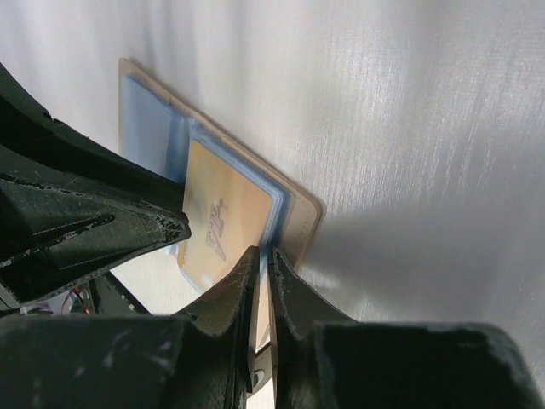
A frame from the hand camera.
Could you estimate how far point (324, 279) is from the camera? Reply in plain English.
Looking through the camera, point (324, 279) is about 5.4 inches away.
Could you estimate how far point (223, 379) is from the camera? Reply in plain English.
Looking through the camera, point (223, 379) is about 2.1 inches away.
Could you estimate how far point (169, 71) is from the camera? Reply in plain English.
Looking through the camera, point (169, 71) is about 6.8 inches away.
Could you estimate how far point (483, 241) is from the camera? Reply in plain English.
Looking through the camera, point (483, 241) is about 3.6 inches away.
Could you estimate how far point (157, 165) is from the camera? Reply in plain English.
Looking through the camera, point (157, 165) is about 7.9 inches away.
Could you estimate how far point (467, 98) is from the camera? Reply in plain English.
Looking through the camera, point (467, 98) is about 3.3 inches away.
